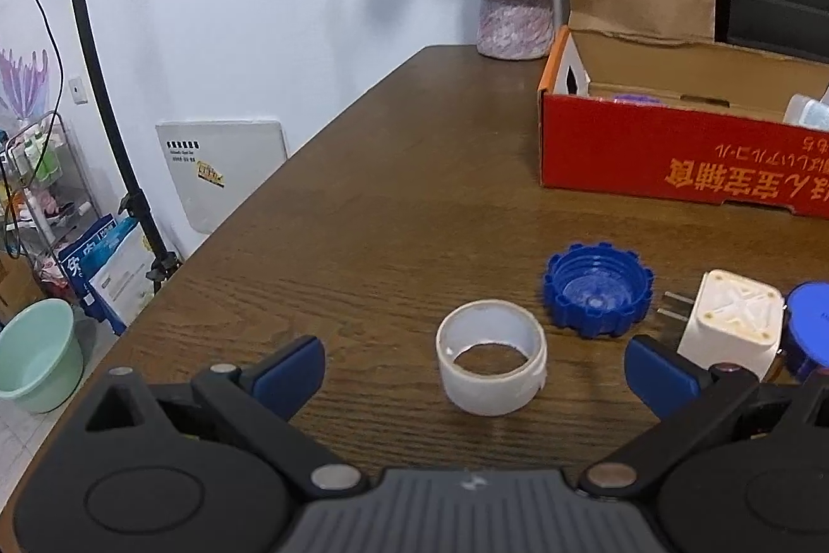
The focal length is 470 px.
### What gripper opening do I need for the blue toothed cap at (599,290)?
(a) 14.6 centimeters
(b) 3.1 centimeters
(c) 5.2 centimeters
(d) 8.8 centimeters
c

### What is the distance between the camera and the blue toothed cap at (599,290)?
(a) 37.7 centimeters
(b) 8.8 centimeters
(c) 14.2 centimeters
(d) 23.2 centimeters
d

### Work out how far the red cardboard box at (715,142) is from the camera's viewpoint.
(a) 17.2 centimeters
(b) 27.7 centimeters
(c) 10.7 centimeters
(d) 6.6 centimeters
b

